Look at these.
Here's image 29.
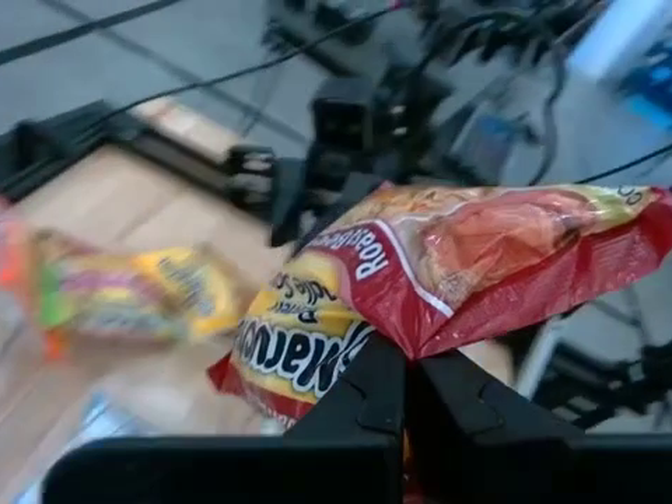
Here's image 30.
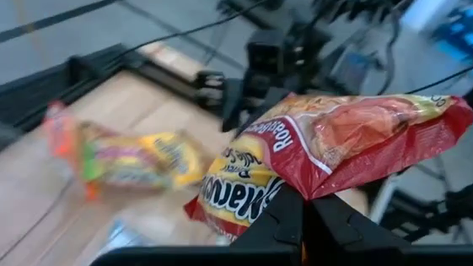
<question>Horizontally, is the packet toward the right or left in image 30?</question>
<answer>right</answer>
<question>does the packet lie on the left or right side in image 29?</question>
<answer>right</answer>
